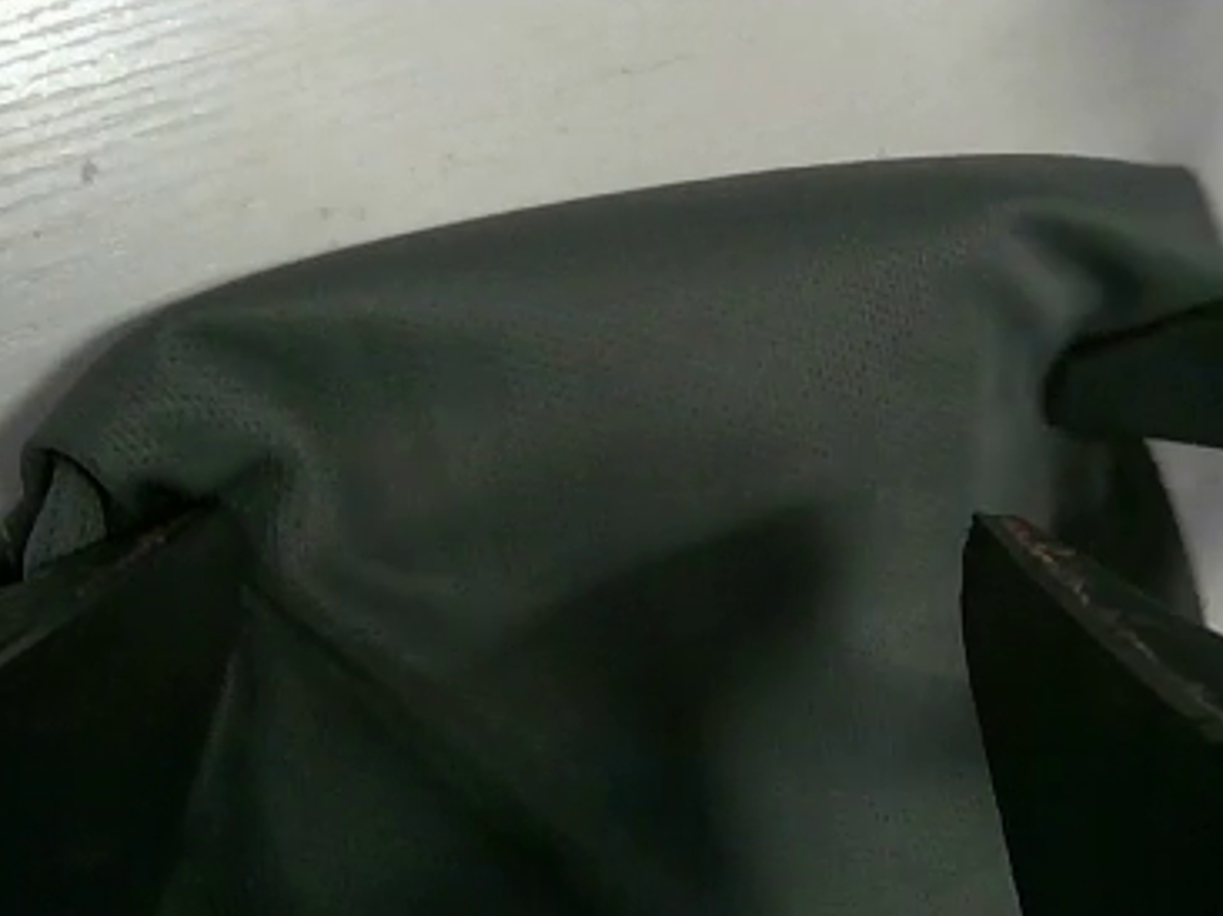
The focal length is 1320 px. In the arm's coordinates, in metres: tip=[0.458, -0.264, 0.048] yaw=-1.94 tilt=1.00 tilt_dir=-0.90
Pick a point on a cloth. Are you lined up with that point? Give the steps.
Cloth: pixel (589, 867)
Going straight down, the gripper lands at: (492, 517)
Offset right in the image ≈ 0.012 m
Offset up in the image ≈ -0.049 m
Image right, in the arm's axes = (cos(yaw), sin(yaw)) = (cos(-1.94), sin(-1.94)) = (-0.361, -0.933)
Image up, in the arm's axes = (-sin(yaw), cos(yaw)) = (0.933, -0.361)
Move = offset right · image right + offset up · image up = 0.012 · (-0.361, -0.933) + (-0.049) · (0.933, -0.361) = (-0.050, 0.006) m
Target = tip + move = (0.458, -0.264) + (-0.050, 0.006) = (0.408, -0.258) m
Length of the move = √((-0.050)² + 0.006²) = 0.050 m
Lined up (within 0.02 m)? 0.050 ≥ 0.02, so no
